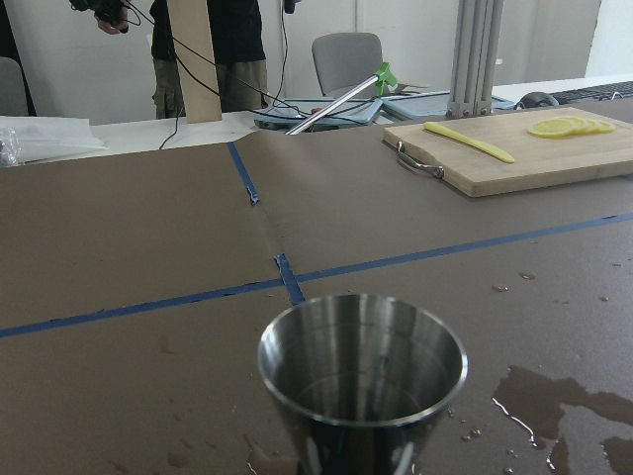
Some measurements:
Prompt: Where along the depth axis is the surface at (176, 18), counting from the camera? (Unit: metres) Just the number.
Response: 1.130

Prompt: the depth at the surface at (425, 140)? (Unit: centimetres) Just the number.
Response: 60.8

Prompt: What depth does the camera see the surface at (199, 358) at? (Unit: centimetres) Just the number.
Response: 28.1

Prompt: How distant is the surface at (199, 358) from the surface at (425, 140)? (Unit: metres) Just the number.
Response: 0.442

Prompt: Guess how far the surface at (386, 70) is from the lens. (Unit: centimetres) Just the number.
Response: 130.1

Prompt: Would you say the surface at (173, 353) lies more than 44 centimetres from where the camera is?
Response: no

